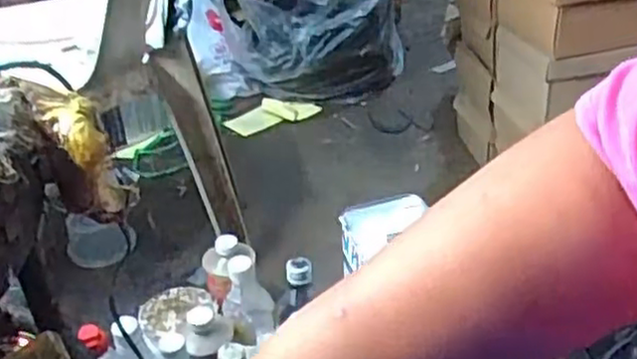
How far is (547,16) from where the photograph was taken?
1044 millimetres

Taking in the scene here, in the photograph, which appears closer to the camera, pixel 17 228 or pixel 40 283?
pixel 17 228

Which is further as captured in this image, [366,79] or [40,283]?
[366,79]

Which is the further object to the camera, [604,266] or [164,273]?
[164,273]

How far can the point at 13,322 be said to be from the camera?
69.0 cm

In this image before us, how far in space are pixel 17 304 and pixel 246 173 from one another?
64.3cm

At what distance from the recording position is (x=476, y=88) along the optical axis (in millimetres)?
1301

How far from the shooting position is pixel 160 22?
941 mm

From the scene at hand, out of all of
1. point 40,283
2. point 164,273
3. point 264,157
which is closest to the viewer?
point 40,283

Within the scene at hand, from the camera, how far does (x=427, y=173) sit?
139.7 centimetres

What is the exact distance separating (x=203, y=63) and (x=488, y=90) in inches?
26.91

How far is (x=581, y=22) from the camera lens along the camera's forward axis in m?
1.026

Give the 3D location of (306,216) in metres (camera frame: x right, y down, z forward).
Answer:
(-0.021, 0.065, 1.285)

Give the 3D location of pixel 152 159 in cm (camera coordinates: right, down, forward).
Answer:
(-33.8, -4.1, 146.3)

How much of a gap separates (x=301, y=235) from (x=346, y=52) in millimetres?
509

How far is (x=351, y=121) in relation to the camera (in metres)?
1.534

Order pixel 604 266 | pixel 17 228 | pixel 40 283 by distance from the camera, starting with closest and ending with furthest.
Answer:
pixel 604 266
pixel 17 228
pixel 40 283

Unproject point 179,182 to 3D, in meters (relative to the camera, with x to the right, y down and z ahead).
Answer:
(-0.266, 0.006, 1.377)

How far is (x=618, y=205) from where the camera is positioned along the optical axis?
0.299 metres

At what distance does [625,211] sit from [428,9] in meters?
1.691

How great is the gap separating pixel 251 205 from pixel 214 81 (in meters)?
0.479

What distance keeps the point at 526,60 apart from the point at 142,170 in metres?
0.757

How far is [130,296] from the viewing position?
117.6cm
